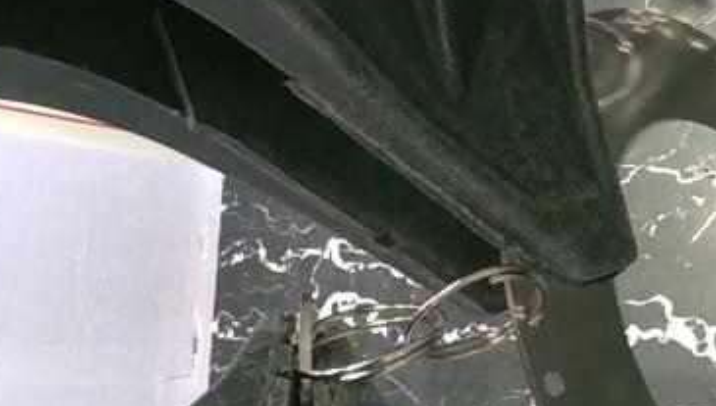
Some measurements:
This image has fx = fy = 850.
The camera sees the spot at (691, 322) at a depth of 38 cm.
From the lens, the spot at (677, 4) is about 41 cm away.
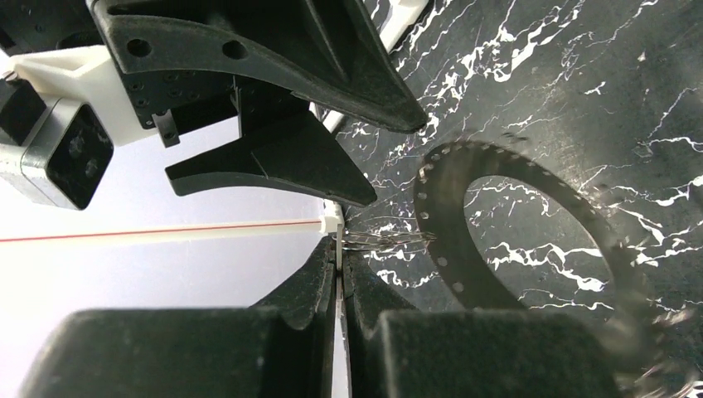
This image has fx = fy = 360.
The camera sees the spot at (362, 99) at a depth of 14 cm.
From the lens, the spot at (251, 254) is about 73 cm away.
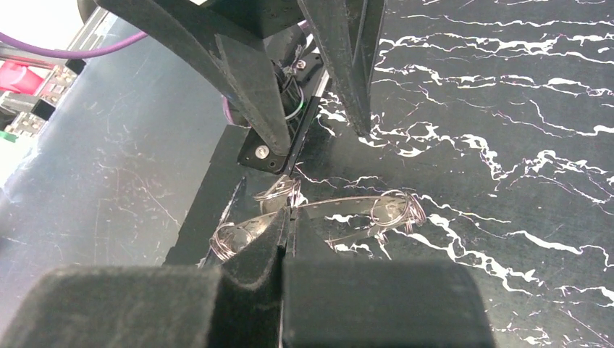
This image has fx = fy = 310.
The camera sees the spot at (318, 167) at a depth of 40 cm.
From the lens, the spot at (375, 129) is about 40 cm away.
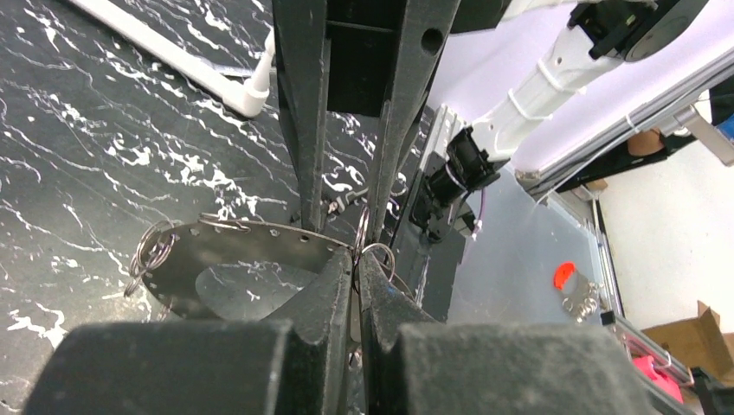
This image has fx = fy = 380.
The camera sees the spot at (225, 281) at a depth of 39 cm.
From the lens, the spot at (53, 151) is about 36 cm away.
